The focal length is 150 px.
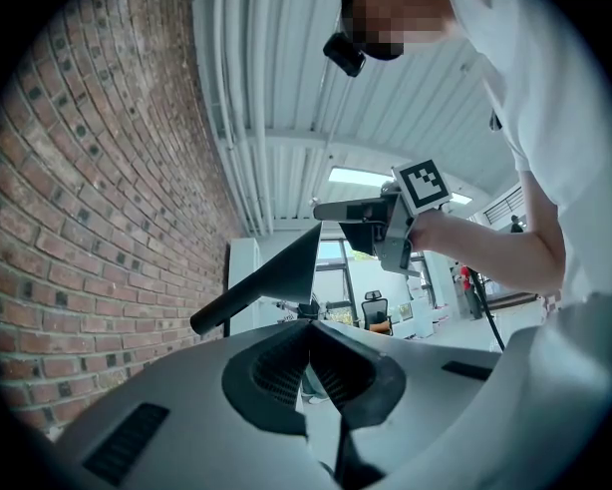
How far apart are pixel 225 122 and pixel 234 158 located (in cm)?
38.9

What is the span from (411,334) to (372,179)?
3384 millimetres

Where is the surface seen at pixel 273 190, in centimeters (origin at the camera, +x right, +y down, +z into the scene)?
(-52.2, -88.7, 233.7)

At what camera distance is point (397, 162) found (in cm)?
168.5

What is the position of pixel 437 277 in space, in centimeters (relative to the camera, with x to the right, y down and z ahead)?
(363.6, 90.1, 336.6)

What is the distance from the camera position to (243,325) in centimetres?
126.1

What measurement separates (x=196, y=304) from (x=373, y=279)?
341.8cm

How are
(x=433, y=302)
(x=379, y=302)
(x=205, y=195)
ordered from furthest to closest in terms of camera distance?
1. (x=433, y=302)
2. (x=379, y=302)
3. (x=205, y=195)

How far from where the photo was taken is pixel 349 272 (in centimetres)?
329.0

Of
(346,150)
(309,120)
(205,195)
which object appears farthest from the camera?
(346,150)

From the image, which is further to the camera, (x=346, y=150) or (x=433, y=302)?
(x=433, y=302)

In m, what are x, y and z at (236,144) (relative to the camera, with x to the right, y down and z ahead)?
(-0.657, -0.962, 1.216)

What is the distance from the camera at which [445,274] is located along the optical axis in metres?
3.204

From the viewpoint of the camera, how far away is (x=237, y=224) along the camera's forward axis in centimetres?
204.2

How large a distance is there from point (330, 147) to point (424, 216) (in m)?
1.688

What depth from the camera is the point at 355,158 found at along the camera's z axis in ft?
6.199

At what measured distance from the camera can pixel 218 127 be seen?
3.613ft

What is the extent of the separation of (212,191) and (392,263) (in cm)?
145.1

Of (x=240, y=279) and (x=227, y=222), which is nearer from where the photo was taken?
(x=240, y=279)

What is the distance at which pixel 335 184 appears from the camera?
237.4cm

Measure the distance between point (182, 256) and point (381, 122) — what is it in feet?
7.513

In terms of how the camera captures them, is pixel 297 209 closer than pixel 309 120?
No

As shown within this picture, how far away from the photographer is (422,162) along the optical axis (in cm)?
14.8
